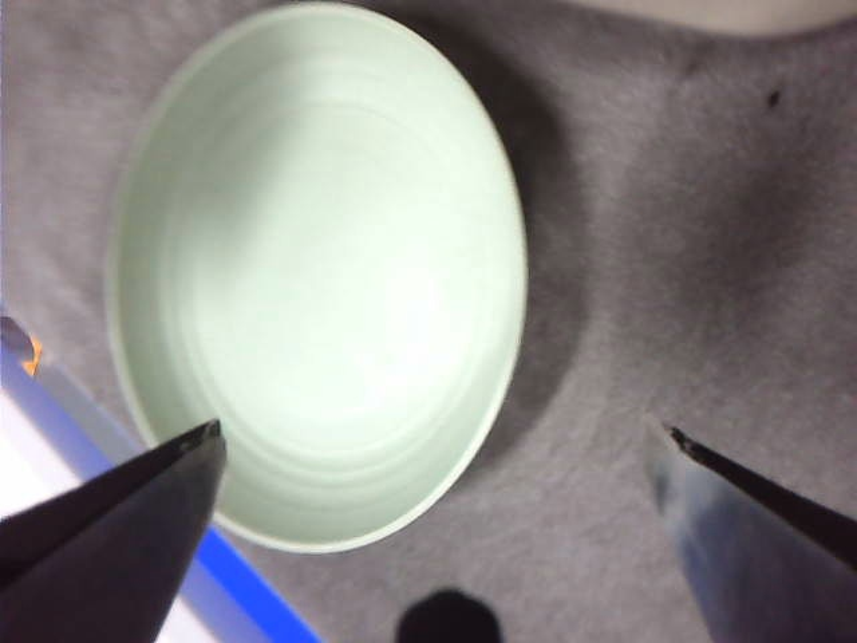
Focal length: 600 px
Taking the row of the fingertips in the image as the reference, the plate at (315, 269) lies above it.
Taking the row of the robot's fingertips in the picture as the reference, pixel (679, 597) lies below it.
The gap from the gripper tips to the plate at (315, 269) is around 5.0 in.
